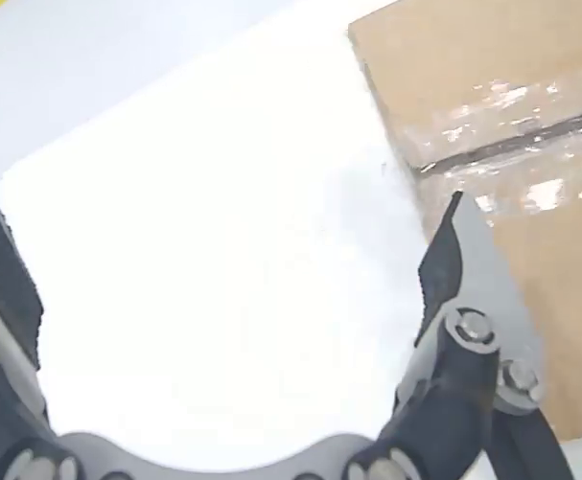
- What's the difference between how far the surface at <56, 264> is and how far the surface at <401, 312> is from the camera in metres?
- 0.124 meters.
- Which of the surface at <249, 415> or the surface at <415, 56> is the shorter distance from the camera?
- The surface at <415, 56>.
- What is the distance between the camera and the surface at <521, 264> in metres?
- 0.218 meters.
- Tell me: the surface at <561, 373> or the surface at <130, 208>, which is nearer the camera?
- The surface at <561, 373>.
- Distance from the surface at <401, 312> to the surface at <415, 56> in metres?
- 0.205 meters.
